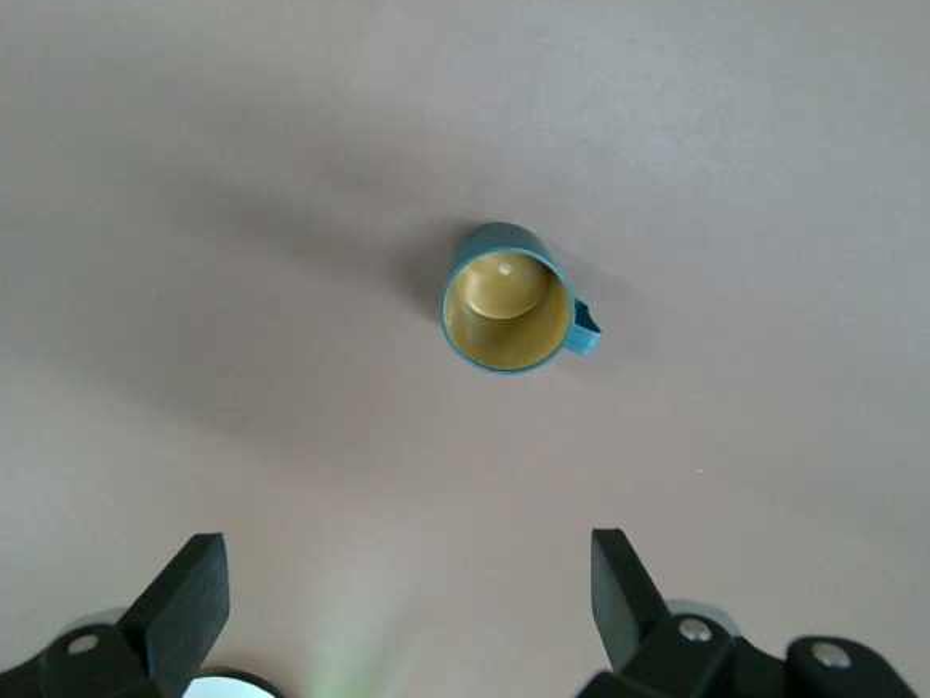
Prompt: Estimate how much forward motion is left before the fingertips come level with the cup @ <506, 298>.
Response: 0.305 metres

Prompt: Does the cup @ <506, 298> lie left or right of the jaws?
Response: right

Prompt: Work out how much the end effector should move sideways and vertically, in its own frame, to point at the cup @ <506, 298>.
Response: right 0.056 metres; up 0.038 metres

